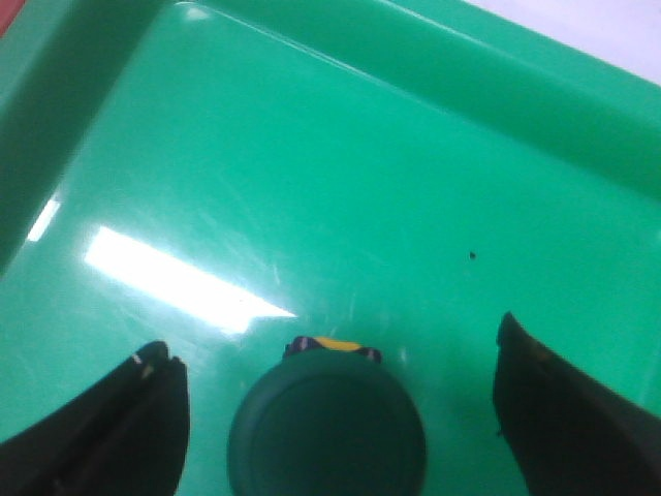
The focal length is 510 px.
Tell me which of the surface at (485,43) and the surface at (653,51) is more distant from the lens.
That would be the surface at (653,51).
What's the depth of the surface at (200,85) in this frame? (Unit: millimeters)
196 mm or so.
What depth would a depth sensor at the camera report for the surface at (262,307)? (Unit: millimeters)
180 mm from the camera.
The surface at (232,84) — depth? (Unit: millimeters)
Roughly 197 mm.
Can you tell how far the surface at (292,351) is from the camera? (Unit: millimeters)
165 mm, roughly.
